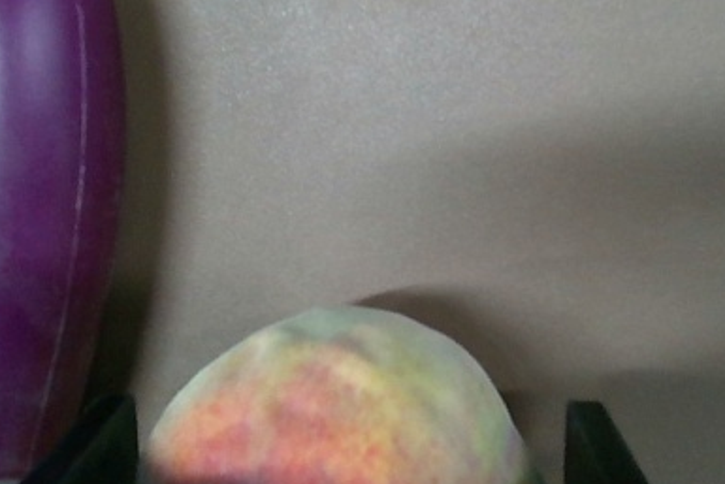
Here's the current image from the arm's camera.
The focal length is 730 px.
Swiping on a touchscreen showing this image from the purple eggplant at pixel column 27, row 81 straight over to the peach at pixel column 345, row 441, would the swipe go right or left?

right

If the purple eggplant at pixel column 27, row 81 drifted to the left in the image, would it gain clearance from the peach at pixel column 345, row 441?

yes

